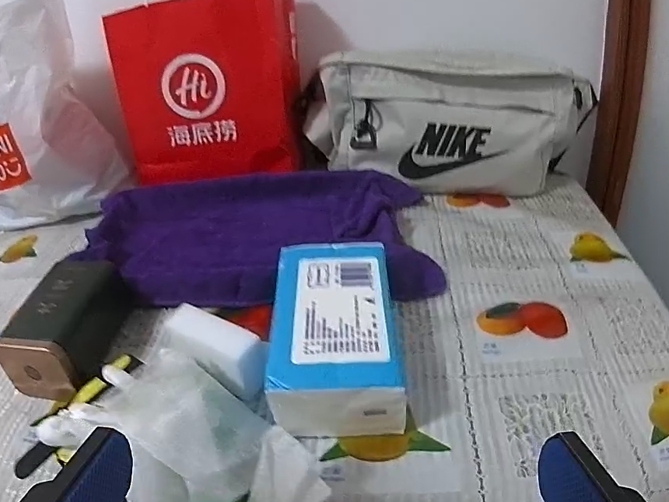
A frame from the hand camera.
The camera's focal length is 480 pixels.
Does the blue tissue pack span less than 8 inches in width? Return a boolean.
true
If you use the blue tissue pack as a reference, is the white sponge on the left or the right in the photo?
left
